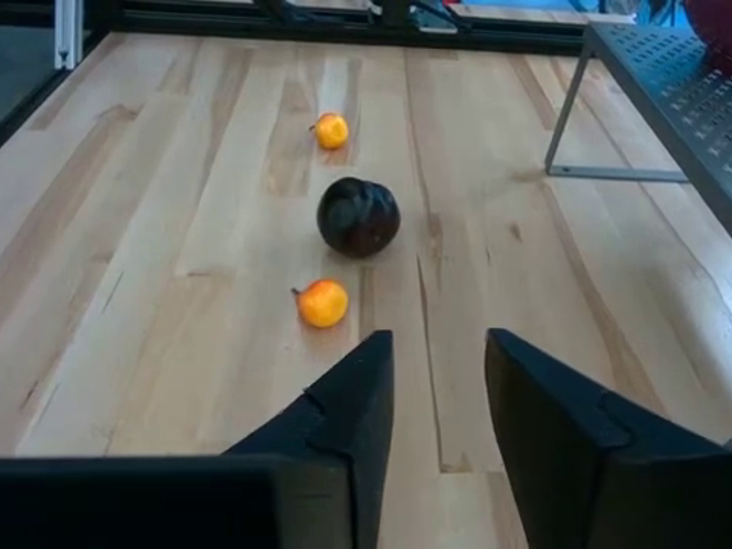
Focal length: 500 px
The small orange fruit at <322, 299>: still ahead of the fingertips after they advance 0.3 metres in the direction they face? Yes or no? no
Fingertips to the dark ball: how far? 0.242 metres
How far must the arm move sideways so the gripper is aligned with the small orange fruit at <322, 299>? 0.061 metres to the left
